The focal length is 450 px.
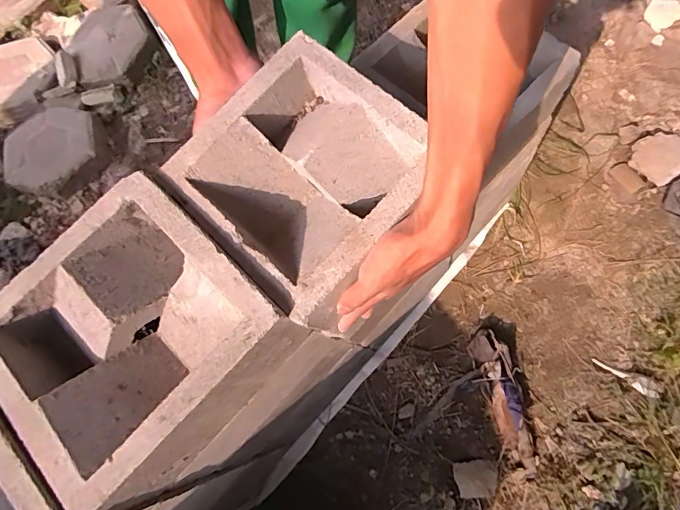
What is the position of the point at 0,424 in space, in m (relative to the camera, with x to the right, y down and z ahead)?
(-0.252, 0.126, 0.372)

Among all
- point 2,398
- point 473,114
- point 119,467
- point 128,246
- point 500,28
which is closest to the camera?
point 500,28

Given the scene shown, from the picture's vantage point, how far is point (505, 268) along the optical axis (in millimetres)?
836

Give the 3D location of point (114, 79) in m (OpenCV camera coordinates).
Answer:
(-0.514, -0.408, 1.074)

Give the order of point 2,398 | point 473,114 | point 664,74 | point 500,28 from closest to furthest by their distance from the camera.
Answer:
point 500,28
point 473,114
point 2,398
point 664,74

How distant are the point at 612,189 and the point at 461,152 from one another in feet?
2.338

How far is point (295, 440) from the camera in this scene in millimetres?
765

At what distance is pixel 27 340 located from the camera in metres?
0.424

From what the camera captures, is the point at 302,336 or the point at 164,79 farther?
the point at 164,79

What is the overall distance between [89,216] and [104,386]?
146 millimetres

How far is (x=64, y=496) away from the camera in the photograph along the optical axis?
13.73 inches

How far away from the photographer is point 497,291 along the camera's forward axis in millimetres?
828

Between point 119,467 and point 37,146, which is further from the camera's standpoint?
point 37,146

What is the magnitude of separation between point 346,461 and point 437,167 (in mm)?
627

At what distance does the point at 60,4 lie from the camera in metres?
1.182

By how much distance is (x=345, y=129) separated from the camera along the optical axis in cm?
40.3

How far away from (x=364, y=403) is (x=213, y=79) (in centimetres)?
59.6

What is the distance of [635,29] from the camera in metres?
0.980

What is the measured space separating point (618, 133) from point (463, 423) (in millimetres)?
668

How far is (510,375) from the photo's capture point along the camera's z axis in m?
0.747

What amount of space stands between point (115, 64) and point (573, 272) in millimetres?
1096

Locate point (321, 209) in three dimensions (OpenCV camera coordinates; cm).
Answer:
(-1.6, -4.5, 43.2)

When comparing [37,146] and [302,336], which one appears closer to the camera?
[302,336]
